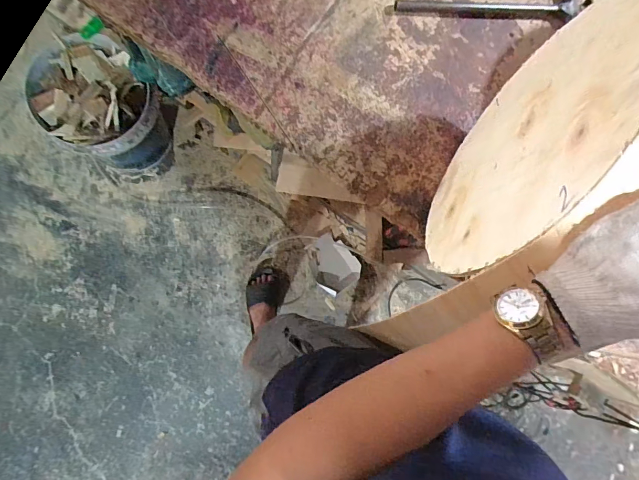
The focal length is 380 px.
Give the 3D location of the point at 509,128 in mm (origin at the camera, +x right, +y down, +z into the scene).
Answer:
(221, -129, 445)

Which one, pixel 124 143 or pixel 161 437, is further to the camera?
pixel 161 437

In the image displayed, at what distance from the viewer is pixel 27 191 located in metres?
1.028

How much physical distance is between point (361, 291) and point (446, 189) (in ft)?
2.618

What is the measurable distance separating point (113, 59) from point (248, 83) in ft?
1.919

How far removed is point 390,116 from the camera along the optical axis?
1.872 ft

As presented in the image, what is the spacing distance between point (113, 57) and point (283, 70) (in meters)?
0.608

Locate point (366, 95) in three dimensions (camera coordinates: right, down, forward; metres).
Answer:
(0.070, -0.214, 0.566)

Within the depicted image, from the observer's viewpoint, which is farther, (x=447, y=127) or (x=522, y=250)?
(x=447, y=127)

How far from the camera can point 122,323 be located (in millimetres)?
1177

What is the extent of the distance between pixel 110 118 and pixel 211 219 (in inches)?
16.45

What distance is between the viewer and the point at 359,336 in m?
0.554

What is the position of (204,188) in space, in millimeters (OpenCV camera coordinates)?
(-362, -162, 1200)

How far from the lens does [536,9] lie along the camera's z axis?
1.967 feet

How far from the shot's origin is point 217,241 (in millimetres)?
1215

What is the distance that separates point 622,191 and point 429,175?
1.040ft

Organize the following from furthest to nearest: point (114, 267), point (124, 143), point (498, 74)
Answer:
point (114, 267) → point (124, 143) → point (498, 74)

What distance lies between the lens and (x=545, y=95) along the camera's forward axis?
40.7 cm

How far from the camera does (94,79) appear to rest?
0.857 metres

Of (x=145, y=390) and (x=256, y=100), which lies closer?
(x=256, y=100)

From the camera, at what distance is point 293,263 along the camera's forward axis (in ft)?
4.124

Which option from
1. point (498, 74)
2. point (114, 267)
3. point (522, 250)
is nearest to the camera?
point (522, 250)

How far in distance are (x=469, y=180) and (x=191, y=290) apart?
970mm
